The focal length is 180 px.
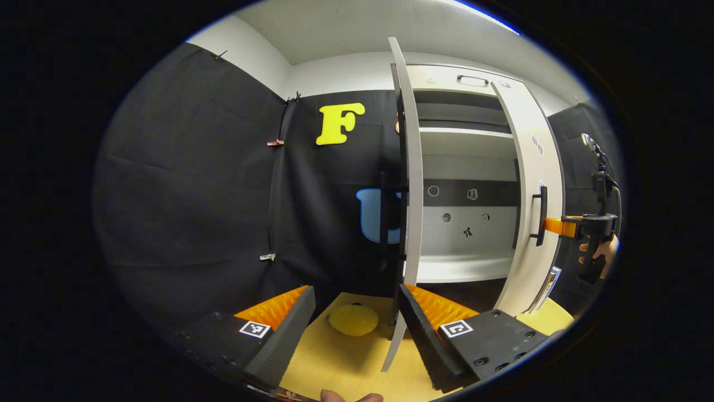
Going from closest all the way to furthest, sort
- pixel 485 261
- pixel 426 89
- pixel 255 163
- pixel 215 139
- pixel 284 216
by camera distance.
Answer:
1. pixel 426 89
2. pixel 485 261
3. pixel 215 139
4. pixel 255 163
5. pixel 284 216

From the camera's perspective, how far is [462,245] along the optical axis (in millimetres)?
633

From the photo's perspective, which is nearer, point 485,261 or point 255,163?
point 485,261

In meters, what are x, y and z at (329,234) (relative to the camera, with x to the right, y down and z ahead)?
(-0.149, 0.195, 0.977)

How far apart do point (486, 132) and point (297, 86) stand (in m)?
1.40

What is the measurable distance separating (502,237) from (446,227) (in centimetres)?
28.7

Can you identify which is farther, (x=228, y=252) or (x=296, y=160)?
(x=296, y=160)

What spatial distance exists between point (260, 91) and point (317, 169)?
0.68 m

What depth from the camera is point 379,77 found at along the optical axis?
1.00m

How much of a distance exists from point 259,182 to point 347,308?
822 millimetres

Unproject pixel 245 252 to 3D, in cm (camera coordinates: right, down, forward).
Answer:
(-53.8, 27.0, 71.5)

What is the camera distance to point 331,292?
3.189ft

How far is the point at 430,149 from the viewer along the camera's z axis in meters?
0.61

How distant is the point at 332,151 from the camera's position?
1.00 meters

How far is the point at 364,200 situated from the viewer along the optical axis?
0.98m

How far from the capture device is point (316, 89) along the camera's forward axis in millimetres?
1054

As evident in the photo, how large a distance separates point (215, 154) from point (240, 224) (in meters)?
0.38

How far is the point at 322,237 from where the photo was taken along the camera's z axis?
0.97 metres

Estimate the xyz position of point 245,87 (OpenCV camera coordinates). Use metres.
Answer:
(-0.602, -0.711, 0.616)

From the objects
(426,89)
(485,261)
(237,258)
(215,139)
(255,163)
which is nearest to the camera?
(426,89)

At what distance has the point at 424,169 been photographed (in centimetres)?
69.0

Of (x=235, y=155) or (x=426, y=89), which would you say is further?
(x=235, y=155)

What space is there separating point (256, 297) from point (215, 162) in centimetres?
78.1
